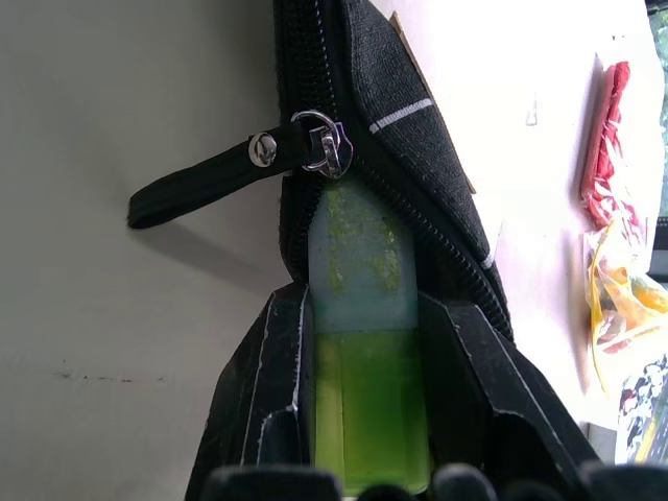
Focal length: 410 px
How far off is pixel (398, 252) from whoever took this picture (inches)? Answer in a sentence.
As far as I can tell, pixel (398, 252) is 3.6 inches from the camera.
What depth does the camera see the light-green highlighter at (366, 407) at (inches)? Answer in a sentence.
Seen from the camera, the light-green highlighter at (366, 407) lies at a depth of 3.3 inches.
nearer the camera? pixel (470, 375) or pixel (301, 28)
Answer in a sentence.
When pixel (470, 375) and pixel (301, 28) are compared by distance to the camera, the closer is pixel (470, 375).
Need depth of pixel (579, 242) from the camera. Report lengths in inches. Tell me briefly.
The depth of pixel (579, 242) is 14.1 inches.
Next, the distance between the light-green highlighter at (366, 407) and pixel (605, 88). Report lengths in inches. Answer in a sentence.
The light-green highlighter at (366, 407) and pixel (605, 88) sit about 16.5 inches from each other.
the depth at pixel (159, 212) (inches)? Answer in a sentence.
The estimated depth of pixel (159, 212) from the camera is 4.0 inches.
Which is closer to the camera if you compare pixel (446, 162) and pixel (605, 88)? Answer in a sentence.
Out of pixel (446, 162) and pixel (605, 88), closest to the camera is pixel (446, 162).
